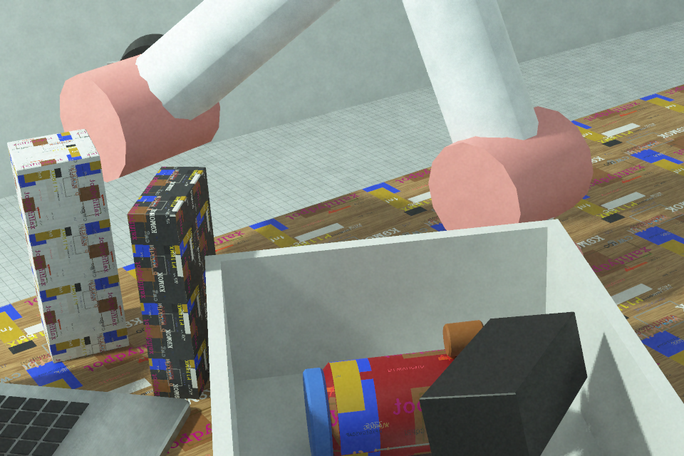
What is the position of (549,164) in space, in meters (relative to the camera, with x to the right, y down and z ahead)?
(0.187, -0.057, 1.062)

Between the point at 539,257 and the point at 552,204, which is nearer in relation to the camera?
the point at 539,257

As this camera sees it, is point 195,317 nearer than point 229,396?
No

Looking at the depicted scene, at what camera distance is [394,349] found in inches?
40.31

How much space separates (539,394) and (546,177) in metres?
0.336

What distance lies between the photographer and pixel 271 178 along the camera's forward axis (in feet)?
11.037

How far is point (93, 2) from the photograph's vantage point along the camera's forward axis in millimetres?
3281

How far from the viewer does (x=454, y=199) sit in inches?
42.73

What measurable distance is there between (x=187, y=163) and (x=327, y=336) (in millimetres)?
2545

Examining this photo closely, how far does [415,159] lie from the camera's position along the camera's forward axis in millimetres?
3428

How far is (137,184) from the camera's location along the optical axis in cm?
337.5

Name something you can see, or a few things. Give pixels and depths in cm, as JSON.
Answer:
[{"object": "box", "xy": [174, 277], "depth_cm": 95.0}, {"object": "jar", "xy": [370, 404], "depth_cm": 86.5}]

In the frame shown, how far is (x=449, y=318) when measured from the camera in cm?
101.7

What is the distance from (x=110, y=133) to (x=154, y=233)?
0.194m

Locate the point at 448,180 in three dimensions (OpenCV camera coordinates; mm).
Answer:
(98, -43, 1082)

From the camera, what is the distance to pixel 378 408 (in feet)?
2.837

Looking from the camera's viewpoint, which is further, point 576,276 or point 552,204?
point 552,204

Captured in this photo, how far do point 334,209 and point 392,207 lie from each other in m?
0.065
